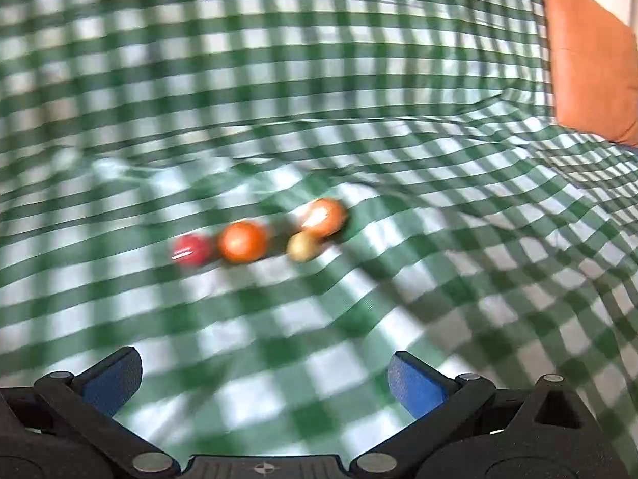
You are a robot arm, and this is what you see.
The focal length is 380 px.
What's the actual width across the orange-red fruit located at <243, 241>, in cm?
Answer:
4.3 cm
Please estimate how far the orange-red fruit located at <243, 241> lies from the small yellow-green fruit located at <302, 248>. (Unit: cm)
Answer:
5.2 cm
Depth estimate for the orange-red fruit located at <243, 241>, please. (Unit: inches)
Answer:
12.8 in
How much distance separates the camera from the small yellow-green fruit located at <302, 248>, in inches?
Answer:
13.1 in
